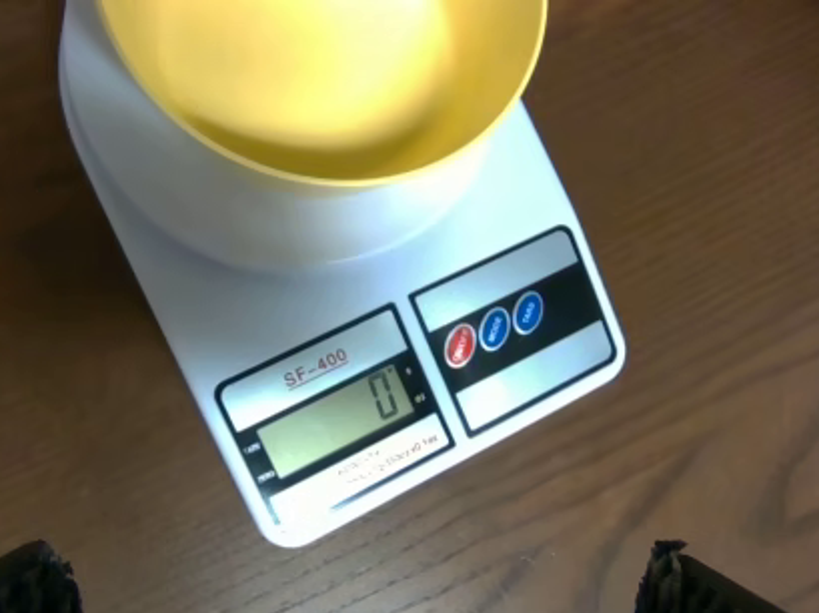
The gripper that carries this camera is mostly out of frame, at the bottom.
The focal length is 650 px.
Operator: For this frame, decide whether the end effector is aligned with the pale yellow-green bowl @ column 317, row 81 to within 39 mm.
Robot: no
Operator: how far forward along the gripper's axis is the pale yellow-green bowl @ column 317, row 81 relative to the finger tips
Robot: Looks like 150 mm.
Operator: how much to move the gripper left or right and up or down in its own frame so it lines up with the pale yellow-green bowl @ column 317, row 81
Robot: To line the gripper up with the pale yellow-green bowl @ column 317, row 81 in its own frame, it should move 14 mm to the left and 61 mm up.
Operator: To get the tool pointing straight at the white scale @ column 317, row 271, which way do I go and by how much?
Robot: Correction is 16 mm to the left and 3 mm up.
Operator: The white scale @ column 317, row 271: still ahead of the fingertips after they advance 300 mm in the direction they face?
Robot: no
